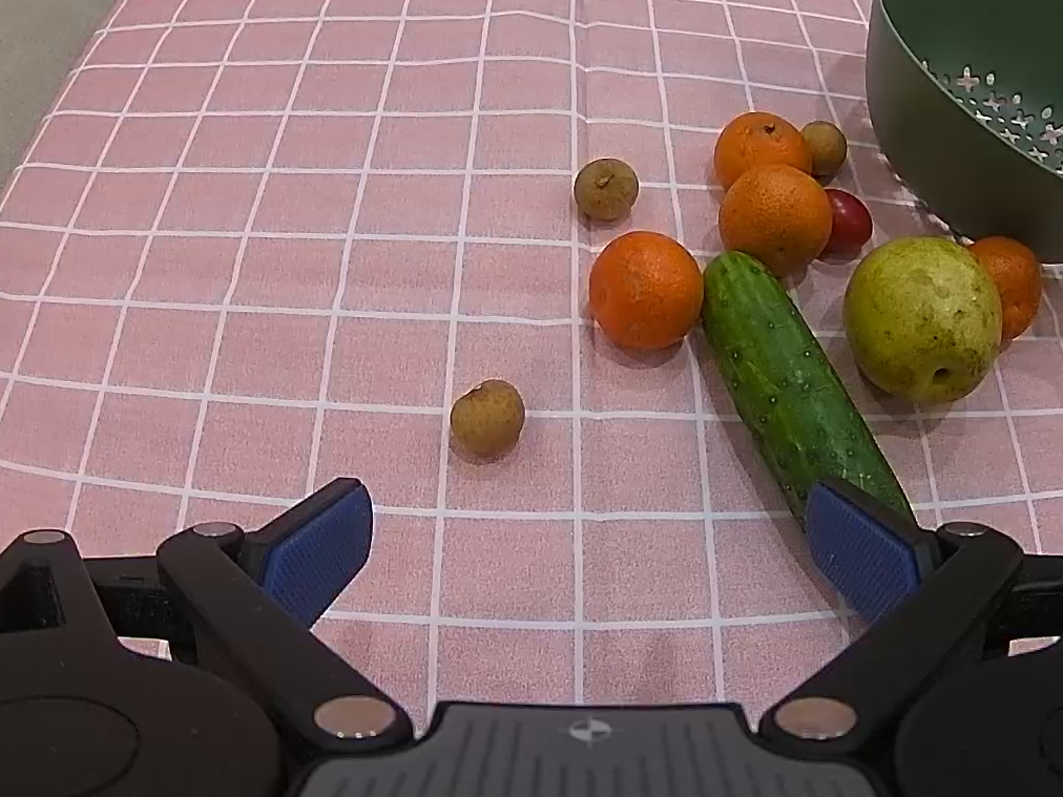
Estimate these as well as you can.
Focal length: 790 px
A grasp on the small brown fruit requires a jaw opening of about 2.6 cm.
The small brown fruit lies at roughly 26.0 cm from the camera.
